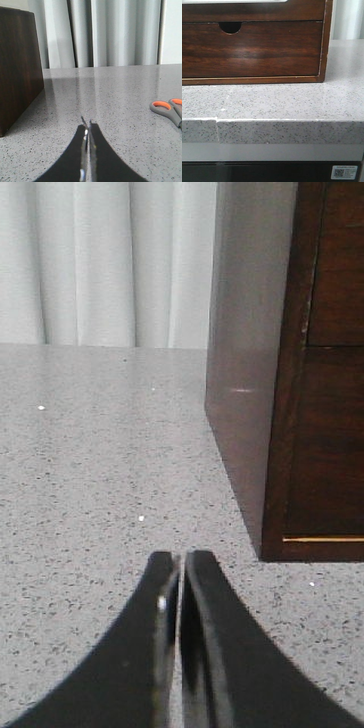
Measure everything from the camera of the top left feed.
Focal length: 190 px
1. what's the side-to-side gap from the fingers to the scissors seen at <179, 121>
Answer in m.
Best guess: 0.155 metres right.
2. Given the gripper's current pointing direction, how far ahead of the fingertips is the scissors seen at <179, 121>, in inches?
About 6.7 inches, forward only.
